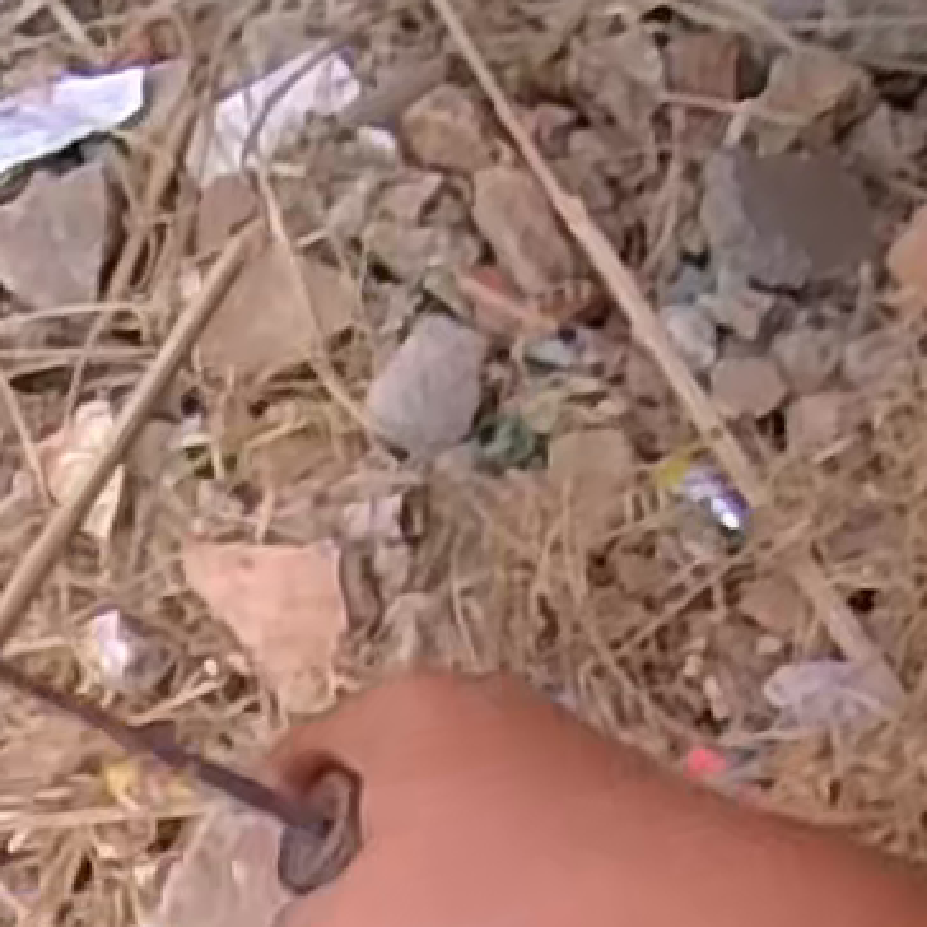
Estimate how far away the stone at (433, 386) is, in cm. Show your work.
Edges: (459, 322), (398, 449)
Real size ~ 7.1 cm
Size in pixels = sqrt((459 - 398)**2 + (449 - 322)**2) = 141 px
Focal length ~ 1880 px
Depth = focal length * real size / size in pixels = 1880 * 7.1 / 141 = 94.7 cm
